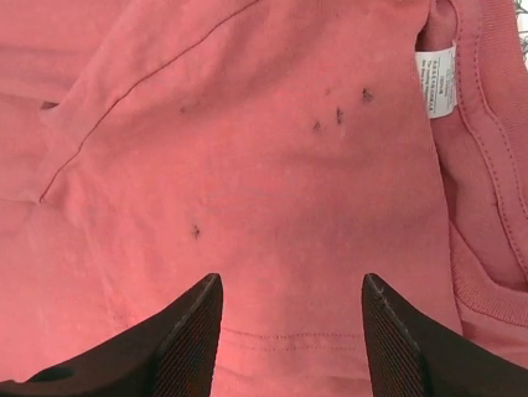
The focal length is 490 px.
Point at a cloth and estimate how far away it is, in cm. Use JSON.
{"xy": [191, 104], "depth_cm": 21.2}
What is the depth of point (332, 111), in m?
0.196
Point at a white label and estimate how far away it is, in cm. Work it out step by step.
Pixel: (436, 63)
Edge pixels: (434, 51), (444, 115)
Apparent span = √((444 - 434)² + (115 - 51)²) = 65 px
Physical span ≈ 2.5 cm
Distance from the camera = focal length × physical span / apparent span = 490 × 2.5 / 65 = 18.8 cm
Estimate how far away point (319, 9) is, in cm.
18.6
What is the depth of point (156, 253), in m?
0.247
